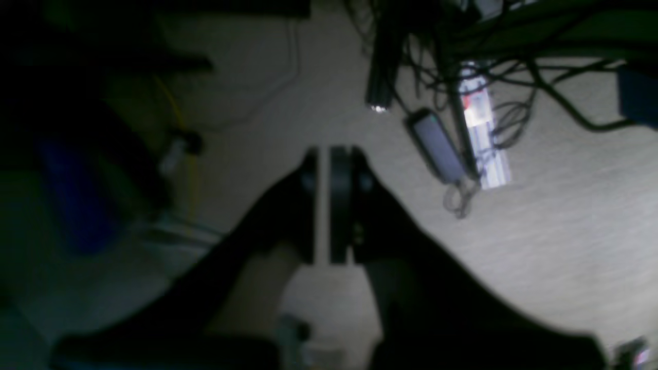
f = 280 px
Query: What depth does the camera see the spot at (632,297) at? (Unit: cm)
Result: 38.6 cm.
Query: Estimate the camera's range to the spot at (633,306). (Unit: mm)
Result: 391 mm.
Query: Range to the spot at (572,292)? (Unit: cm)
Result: 39.8 cm.
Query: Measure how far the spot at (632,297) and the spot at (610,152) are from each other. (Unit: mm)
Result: 224 mm.
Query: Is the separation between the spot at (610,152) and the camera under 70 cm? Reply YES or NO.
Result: YES.
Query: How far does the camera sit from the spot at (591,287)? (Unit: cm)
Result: 39.0 cm.
